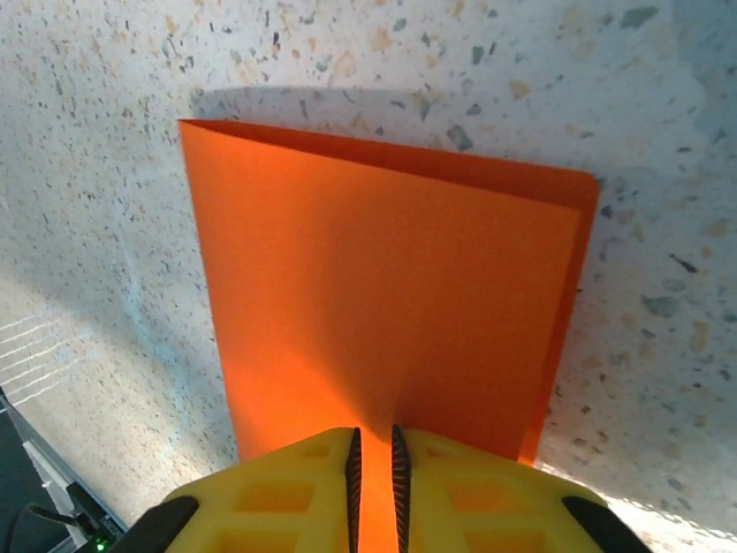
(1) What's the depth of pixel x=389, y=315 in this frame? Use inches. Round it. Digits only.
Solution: 4
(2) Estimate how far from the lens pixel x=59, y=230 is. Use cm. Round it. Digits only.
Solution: 21
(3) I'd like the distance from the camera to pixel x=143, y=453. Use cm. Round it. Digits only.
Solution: 27
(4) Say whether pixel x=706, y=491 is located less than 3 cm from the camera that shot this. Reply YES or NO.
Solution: NO
